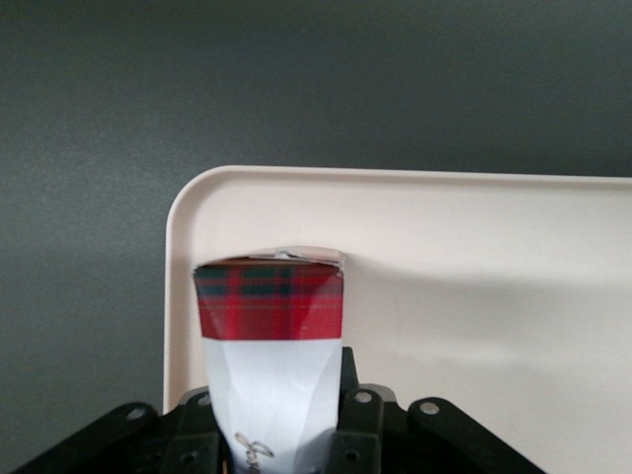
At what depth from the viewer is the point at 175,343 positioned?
0.199 m

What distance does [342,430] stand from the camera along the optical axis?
0.094 m

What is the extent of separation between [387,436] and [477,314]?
119mm

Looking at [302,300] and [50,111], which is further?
[50,111]

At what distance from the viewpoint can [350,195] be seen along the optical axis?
0.662 ft

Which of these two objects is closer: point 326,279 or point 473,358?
point 326,279

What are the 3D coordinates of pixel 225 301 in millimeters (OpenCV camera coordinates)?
(-22, 14, 92)

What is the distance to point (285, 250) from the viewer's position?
202mm

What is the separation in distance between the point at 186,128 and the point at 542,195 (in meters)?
0.193

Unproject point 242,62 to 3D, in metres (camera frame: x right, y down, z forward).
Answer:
(-0.041, -0.096, 0.204)

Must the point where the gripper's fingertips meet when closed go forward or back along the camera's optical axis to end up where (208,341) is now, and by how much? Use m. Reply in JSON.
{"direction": "back", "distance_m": 0.068}

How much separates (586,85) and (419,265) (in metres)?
0.134

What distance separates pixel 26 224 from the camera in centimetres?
20.3

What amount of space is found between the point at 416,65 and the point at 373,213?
0.084 meters

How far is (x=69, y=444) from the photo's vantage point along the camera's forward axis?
9.6 centimetres

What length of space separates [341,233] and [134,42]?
150 mm

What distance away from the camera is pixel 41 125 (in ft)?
0.666

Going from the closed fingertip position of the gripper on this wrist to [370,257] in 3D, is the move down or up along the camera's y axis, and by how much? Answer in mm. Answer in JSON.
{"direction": "up", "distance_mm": 44}

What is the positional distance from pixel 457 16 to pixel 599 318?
17.9 cm

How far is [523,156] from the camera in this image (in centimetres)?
20.7

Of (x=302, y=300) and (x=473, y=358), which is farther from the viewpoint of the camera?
(x=473, y=358)

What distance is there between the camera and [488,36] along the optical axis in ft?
0.675

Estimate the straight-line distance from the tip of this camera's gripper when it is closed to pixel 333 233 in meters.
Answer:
0.072

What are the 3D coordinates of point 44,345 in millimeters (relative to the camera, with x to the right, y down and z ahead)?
(-147, 55, 204)

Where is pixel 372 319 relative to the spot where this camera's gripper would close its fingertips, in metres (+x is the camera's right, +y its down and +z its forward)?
(0.041, -0.011, 0.040)
